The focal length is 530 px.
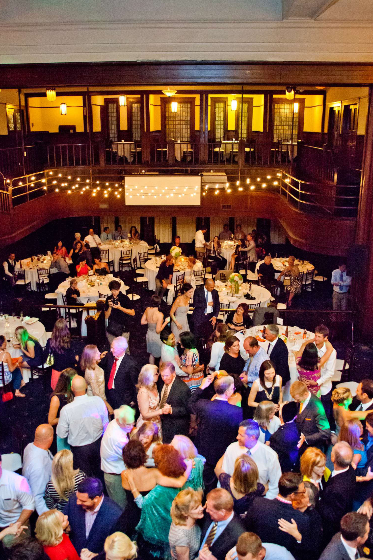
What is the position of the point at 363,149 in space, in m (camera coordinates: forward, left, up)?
(9.27, -3.08, 2.26)

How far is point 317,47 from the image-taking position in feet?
27.1

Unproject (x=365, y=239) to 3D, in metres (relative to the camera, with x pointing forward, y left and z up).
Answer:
(9.69, -3.25, 0.73)

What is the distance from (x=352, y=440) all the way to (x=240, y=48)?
6225 mm

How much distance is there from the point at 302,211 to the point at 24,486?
863 cm

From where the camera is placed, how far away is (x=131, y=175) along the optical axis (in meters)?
14.9

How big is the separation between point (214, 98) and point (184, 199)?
536 centimetres

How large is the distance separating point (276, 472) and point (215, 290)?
4186 mm

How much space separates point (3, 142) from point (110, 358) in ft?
39.6

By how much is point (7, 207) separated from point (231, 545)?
9752mm

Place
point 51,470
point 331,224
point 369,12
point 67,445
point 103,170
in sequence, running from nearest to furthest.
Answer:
point 51,470 < point 67,445 < point 369,12 < point 331,224 < point 103,170

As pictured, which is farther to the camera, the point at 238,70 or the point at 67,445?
the point at 238,70

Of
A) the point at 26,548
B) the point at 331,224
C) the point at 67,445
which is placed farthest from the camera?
the point at 331,224

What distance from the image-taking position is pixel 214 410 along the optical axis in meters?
4.58

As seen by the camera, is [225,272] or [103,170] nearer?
[225,272]

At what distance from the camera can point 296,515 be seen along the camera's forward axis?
354 centimetres

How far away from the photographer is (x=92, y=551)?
141 inches

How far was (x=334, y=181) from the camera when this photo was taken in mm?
12055

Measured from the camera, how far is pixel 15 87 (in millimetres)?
8885

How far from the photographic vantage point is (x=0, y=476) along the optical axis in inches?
157

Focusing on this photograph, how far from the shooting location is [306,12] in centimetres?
756

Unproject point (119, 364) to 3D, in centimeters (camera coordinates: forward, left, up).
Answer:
(565, 71, -89)

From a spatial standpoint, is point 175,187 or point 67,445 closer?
point 67,445
